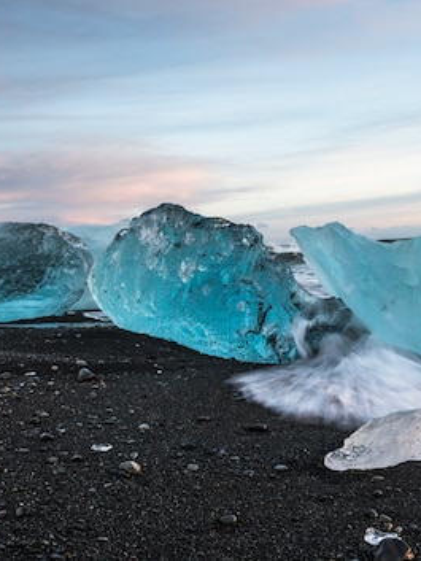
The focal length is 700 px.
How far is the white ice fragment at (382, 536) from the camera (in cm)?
186.7
